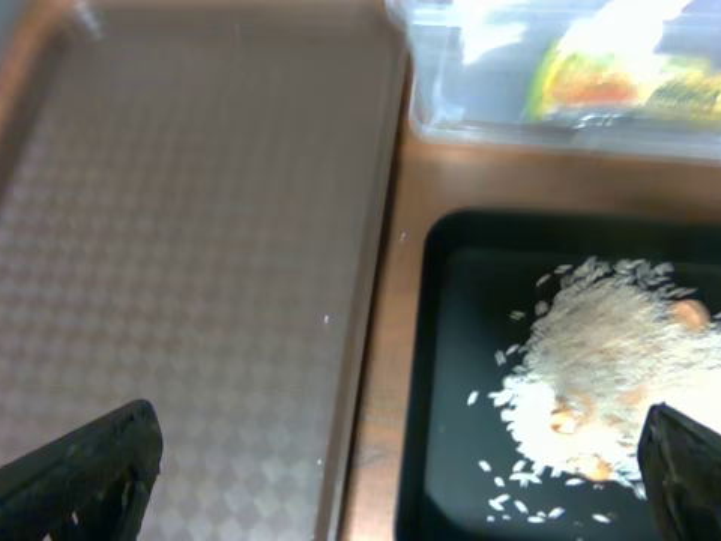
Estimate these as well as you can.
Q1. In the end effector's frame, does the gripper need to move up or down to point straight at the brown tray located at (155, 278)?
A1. down

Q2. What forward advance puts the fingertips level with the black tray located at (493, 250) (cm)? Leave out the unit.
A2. 20.2

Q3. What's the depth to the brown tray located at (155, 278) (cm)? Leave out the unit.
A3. 31.6

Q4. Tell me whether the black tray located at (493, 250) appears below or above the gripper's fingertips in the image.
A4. above

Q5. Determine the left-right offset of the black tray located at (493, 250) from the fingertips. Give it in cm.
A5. 5.9 right

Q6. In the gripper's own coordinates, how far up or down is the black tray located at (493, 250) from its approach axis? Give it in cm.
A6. 4.1 down

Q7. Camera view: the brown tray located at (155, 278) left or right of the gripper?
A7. left

